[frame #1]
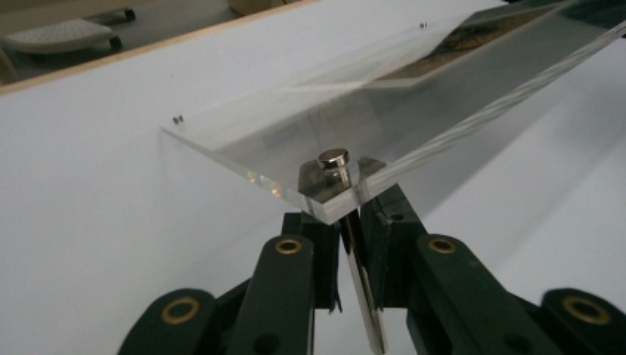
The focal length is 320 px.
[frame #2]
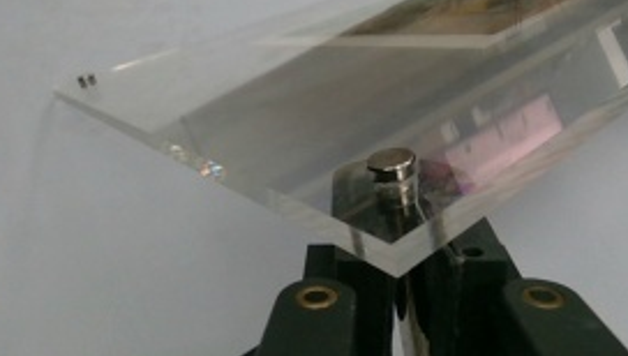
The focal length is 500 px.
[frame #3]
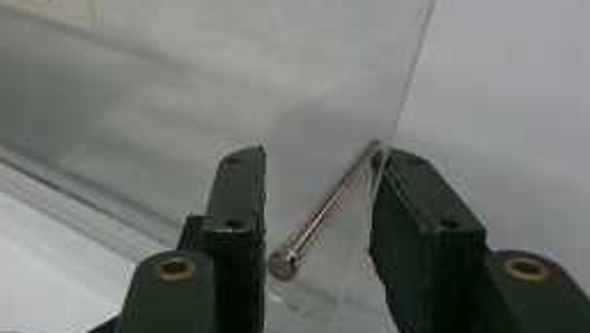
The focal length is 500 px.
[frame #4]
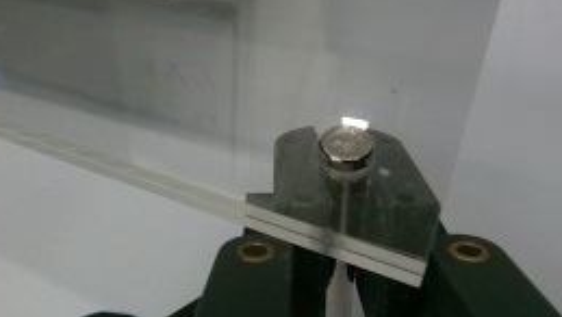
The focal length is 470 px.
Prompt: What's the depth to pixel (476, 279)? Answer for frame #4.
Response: 64mm

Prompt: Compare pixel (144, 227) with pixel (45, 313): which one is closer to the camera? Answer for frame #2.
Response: pixel (45, 313)

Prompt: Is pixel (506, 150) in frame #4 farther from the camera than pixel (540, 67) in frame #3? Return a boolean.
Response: false

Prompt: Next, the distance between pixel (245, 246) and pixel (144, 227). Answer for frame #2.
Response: 42mm

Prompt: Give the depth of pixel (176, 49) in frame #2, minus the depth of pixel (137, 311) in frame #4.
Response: 168mm

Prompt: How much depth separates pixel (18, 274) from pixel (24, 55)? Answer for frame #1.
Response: 1289mm

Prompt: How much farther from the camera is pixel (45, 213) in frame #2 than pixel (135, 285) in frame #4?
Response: 79mm

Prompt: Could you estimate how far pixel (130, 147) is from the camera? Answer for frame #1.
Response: 253mm

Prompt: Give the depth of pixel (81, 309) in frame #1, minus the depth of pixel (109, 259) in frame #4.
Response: 32mm

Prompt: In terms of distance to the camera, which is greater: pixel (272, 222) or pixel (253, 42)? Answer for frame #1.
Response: pixel (253, 42)

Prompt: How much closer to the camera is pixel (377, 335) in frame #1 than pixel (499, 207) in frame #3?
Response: 65mm

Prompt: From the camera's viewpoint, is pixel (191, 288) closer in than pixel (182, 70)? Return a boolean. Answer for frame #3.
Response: true

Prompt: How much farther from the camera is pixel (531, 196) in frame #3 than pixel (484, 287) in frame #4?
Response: 96mm

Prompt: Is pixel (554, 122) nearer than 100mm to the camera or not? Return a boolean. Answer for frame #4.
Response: false

